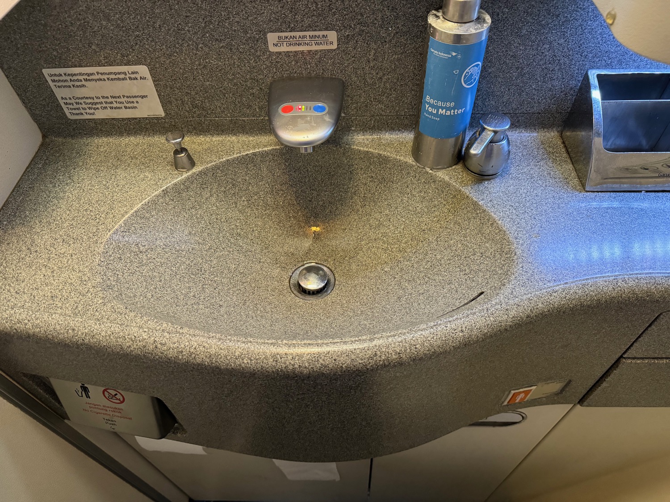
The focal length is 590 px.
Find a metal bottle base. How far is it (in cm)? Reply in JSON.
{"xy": [437, 151], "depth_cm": 56.9}
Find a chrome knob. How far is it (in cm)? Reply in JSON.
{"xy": [180, 152], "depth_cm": 58.4}
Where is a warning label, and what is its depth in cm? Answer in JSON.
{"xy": [105, 92], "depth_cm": 59.2}
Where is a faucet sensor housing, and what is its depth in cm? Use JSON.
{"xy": [305, 109], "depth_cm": 53.5}
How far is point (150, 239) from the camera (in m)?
0.562
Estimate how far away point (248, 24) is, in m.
0.544
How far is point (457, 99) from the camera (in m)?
0.520
